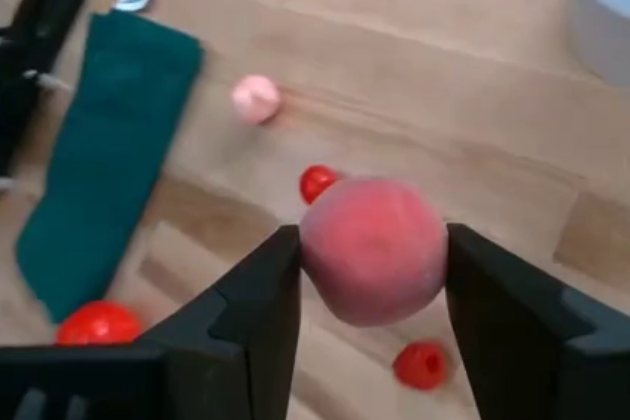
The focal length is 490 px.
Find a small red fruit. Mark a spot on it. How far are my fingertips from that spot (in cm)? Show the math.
Where the fingertips would meet: pixel (380, 245), depth ≈ 10.9 cm
Small red fruit: pixel (420, 365), depth ≈ 23.1 cm
Ahead = object depth - fingertip depth = 23.1 - 10.9 = 12.2 cm
Right of the fingertips ≈ 3.1 cm
Down from the fingertips ≈ 7.9 cm
Total distance = √(ahead² + right² + down²) = √(12.2² + 3.1² + 7.9²) = 14.9 cm
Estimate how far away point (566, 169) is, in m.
0.241
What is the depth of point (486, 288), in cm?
7.9
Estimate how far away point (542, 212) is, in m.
0.242
